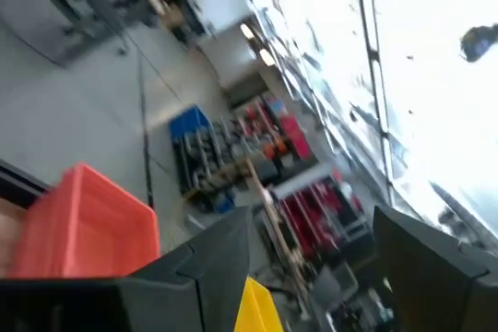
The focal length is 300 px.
Find: distance between gripper tips and the orange bin near <89, 234>. No need to be exact.

approx 32 centimeters

